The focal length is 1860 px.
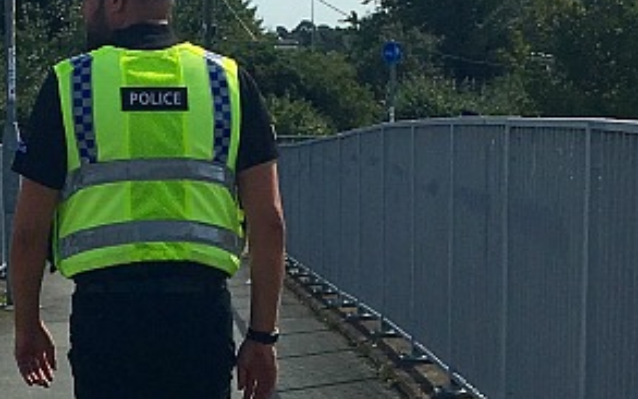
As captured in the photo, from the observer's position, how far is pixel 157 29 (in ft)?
16.8

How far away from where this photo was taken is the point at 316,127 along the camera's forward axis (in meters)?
47.0

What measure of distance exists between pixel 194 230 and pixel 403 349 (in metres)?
8.72

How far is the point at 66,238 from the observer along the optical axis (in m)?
4.99

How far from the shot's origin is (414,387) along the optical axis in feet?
38.1

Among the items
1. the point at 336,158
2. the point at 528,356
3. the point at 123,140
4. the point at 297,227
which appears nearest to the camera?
the point at 123,140

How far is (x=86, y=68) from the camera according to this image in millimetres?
4946

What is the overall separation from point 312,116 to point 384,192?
110ft

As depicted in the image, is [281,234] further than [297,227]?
No

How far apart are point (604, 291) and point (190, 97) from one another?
8.37 ft

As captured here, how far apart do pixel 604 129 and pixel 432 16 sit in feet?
186

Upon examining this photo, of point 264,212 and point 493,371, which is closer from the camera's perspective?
point 264,212

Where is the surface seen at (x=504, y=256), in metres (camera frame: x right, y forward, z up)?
(0.89, 9.12, -0.28)

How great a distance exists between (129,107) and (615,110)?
22247mm

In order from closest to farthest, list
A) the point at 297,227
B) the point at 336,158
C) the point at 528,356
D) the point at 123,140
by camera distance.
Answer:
the point at 123,140
the point at 528,356
the point at 336,158
the point at 297,227

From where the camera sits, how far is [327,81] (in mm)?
53576

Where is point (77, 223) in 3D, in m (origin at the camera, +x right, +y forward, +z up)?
(-0.65, 4.97, -0.06)

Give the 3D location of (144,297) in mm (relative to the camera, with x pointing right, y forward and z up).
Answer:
(-461, 4917, -259)

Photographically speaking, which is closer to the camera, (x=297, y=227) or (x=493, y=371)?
(x=493, y=371)

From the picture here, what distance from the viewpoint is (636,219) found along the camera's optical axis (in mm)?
6569

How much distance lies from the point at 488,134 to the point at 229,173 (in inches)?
186

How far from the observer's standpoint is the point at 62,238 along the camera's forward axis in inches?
197

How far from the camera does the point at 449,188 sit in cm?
1103
